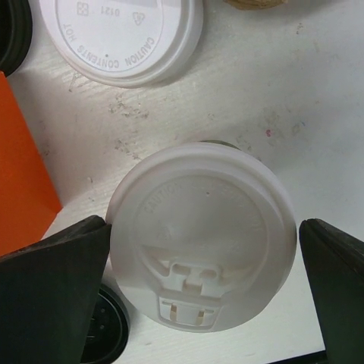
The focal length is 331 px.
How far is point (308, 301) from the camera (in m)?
0.293
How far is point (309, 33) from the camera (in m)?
0.226
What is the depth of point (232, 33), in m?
0.226
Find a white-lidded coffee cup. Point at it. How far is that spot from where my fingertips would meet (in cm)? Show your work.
Where the fingertips would meet: at (203, 222), depth ~ 14.9 cm
White-lidded coffee cup: at (201, 235), depth ~ 13.8 cm
Ahead = object depth - fingertip depth = 13.8 - 14.9 = -1.1 cm
Right of the fingertips ~ -0.1 cm
Down from the fingertips ~ 0.4 cm
Straight-line distance = sqrt(ahead**2 + right**2 + down**2) = sqrt((-1.1)**2 + (-0.1)**2 + 0.4**2) = 1.2 cm
